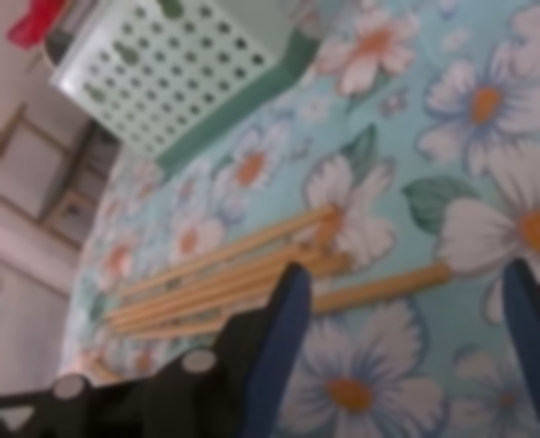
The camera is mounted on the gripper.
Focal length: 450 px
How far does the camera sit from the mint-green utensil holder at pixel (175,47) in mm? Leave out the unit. 288
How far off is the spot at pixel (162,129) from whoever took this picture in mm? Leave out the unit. 360
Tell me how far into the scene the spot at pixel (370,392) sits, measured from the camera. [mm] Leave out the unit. 143
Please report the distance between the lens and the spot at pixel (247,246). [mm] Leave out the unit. 231
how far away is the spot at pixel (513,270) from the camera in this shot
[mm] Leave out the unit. 98
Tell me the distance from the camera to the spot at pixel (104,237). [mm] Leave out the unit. 439
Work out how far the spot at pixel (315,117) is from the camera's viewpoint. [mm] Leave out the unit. 239
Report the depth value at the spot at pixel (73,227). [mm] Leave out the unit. 1694
